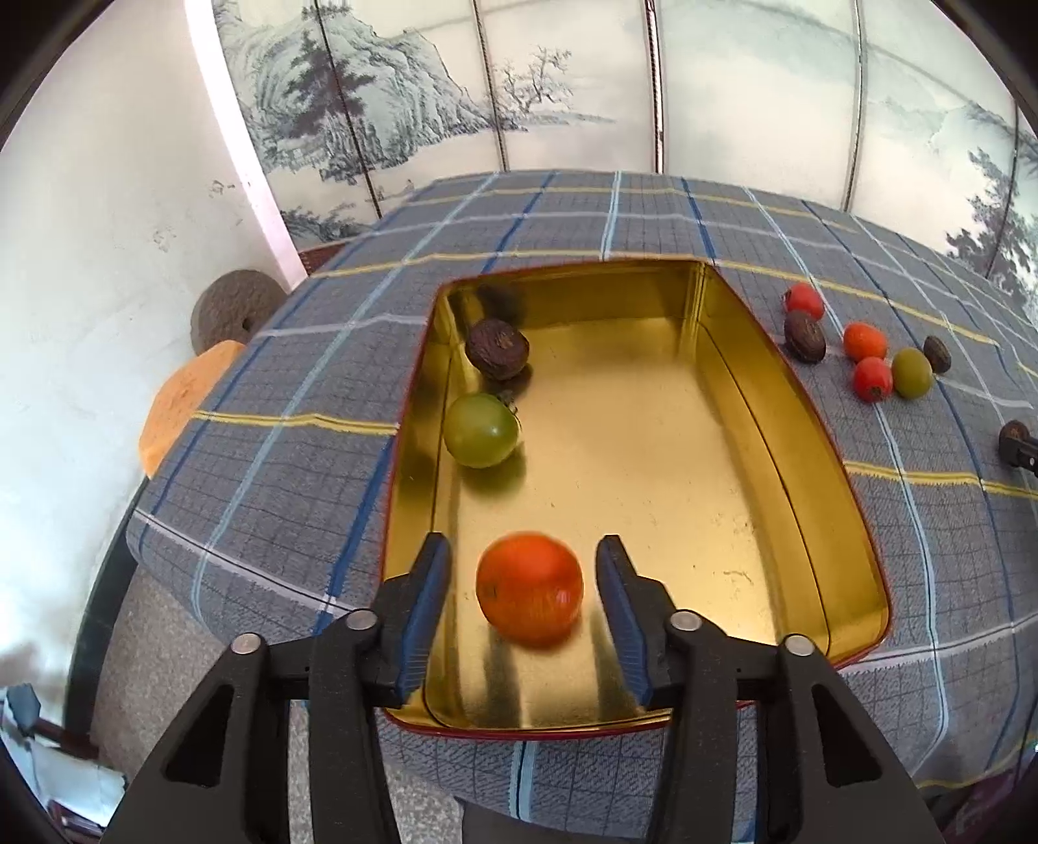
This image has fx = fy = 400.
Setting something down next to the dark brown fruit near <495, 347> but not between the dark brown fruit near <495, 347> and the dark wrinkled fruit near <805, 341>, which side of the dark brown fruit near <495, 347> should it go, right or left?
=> left
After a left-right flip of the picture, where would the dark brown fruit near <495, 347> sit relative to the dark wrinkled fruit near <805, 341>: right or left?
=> right
